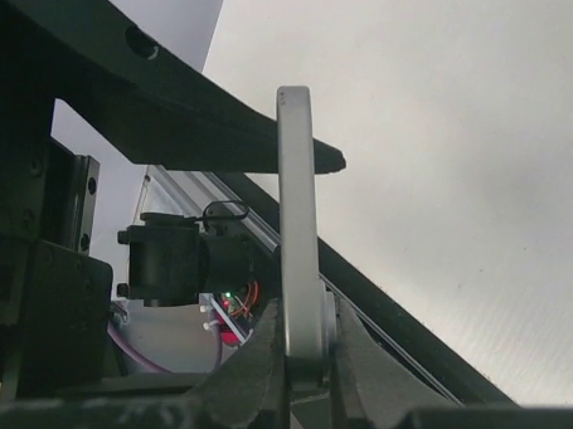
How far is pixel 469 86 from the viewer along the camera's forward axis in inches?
14.30

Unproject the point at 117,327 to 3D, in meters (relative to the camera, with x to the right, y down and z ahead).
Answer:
(-0.280, 0.190, 0.823)

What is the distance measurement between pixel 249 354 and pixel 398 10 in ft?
1.304

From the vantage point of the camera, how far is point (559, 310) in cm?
29.6

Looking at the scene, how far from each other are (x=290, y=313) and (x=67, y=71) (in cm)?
8.1

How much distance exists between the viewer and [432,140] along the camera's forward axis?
0.385 metres

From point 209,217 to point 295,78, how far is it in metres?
0.186

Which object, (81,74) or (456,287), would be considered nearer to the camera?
(81,74)

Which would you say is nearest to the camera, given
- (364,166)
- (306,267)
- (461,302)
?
(306,267)

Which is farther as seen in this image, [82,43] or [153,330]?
[153,330]

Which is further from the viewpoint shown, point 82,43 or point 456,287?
point 456,287

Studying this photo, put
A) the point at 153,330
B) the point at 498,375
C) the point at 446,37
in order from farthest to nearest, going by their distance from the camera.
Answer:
the point at 153,330 > the point at 446,37 > the point at 498,375

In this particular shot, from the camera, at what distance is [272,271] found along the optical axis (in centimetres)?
51.4

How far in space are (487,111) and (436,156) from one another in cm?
5.1

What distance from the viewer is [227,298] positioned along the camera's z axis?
1.919 ft

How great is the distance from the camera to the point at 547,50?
0.321 m

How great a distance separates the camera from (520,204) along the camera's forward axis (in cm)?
32.4

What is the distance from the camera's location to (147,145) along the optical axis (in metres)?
0.166

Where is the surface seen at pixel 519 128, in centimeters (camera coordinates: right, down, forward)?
(15.9, -5.8, 32.9)

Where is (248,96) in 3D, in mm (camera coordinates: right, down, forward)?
(-44, -139, 595)

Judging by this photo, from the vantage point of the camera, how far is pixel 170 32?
28.47 inches

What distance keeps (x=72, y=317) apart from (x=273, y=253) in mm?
377

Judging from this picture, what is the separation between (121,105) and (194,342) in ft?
1.777
